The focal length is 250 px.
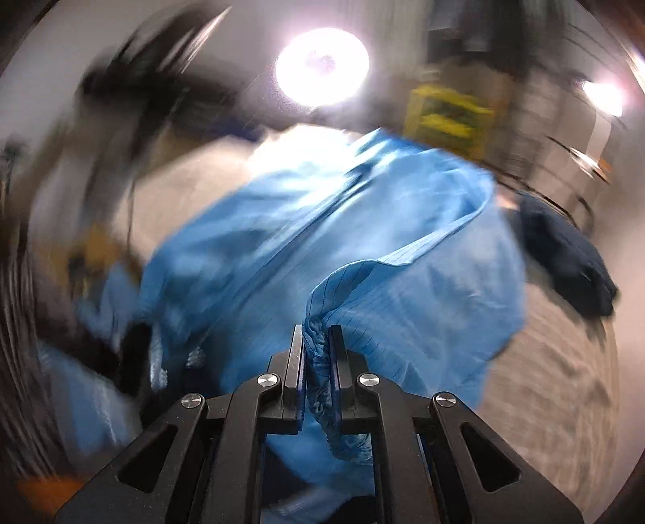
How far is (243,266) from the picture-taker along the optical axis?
0.914 ft

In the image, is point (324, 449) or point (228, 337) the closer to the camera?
point (324, 449)

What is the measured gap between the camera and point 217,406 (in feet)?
0.210

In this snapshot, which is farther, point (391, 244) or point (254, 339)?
point (391, 244)

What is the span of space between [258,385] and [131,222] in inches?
18.68

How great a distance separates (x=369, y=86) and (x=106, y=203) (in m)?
1.270

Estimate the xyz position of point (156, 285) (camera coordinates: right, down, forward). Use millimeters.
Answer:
(-200, 24, 265)

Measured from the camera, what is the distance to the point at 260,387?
2.82 inches

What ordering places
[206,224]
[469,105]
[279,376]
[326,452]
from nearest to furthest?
[279,376], [326,452], [206,224], [469,105]

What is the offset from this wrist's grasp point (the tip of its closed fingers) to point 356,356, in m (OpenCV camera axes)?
(0.015, 0.000, -0.035)

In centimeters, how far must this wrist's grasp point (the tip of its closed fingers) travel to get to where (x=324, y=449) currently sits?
10.8

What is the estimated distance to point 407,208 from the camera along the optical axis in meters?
0.392

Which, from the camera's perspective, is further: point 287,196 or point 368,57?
point 368,57

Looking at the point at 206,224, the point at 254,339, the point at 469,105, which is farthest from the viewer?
the point at 469,105

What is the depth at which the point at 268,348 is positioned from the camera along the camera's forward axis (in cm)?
21.4

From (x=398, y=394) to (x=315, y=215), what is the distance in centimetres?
31.1

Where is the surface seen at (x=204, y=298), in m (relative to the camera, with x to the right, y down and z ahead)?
(-0.120, 0.035, 0.247)

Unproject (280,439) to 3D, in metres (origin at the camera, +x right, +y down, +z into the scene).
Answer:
(-0.028, 0.137, 0.160)

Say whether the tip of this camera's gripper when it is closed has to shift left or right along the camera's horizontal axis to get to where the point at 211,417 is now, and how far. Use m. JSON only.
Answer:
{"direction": "left", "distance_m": 0.032}

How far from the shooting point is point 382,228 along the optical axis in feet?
1.159

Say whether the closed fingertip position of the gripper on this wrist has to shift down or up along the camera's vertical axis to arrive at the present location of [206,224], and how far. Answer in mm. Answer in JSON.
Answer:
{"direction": "up", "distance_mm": 96}

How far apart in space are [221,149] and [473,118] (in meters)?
0.963

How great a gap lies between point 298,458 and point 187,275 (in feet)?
0.740

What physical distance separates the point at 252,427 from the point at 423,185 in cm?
51.0

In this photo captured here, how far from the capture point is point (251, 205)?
0.363m

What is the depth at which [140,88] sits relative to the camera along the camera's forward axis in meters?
0.103

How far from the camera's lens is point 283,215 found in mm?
352
